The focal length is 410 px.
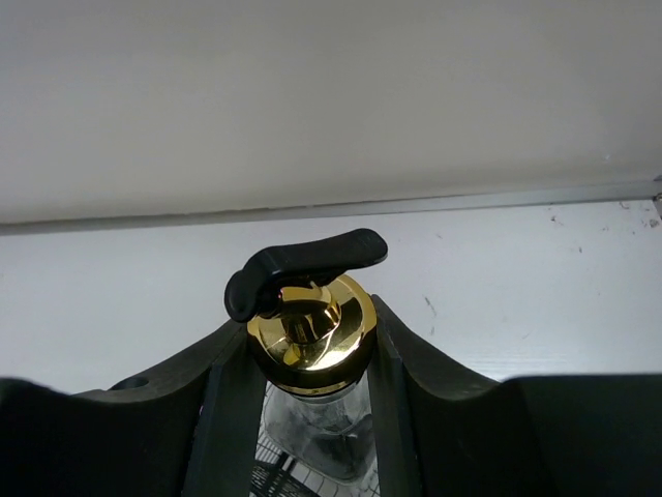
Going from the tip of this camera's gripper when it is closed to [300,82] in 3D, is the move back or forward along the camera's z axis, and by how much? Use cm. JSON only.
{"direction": "forward", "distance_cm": 23.7}

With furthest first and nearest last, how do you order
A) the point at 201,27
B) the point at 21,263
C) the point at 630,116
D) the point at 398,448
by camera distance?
the point at 21,263 → the point at 630,116 → the point at 201,27 → the point at 398,448

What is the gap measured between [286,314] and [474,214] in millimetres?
427

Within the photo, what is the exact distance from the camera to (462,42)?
1.159 feet

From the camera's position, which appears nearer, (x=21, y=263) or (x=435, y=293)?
(x=435, y=293)

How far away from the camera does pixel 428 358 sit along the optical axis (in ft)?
0.287

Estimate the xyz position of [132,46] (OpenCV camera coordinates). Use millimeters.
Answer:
(-176, -181, 356)

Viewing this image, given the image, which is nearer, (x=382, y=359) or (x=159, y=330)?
(x=382, y=359)

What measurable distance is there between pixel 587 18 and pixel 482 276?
24.9cm

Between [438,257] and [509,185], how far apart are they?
142 millimetres

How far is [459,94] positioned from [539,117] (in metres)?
0.094

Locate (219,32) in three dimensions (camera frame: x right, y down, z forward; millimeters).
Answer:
(-97, -187, 346)

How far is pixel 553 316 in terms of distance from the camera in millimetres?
405

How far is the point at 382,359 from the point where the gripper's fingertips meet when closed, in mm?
57

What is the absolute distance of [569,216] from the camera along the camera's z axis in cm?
46.4

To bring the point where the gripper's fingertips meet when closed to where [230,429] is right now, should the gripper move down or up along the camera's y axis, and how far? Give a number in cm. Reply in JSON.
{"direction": "down", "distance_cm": 1.8}

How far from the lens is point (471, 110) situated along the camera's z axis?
41.2cm

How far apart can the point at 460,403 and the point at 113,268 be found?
548mm

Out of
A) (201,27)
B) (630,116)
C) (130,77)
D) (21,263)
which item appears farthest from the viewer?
(21,263)

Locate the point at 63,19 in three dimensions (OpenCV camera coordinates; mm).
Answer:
(-224, -193, 336)

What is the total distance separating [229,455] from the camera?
0.274 feet

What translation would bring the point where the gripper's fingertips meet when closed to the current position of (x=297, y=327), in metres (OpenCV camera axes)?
(-0.004, 0.001, -0.043)

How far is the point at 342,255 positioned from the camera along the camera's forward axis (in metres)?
0.095

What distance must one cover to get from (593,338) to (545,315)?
4.6 cm

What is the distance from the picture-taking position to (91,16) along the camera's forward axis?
0.334 m

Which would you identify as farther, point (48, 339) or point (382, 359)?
point (48, 339)

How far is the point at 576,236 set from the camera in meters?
0.449
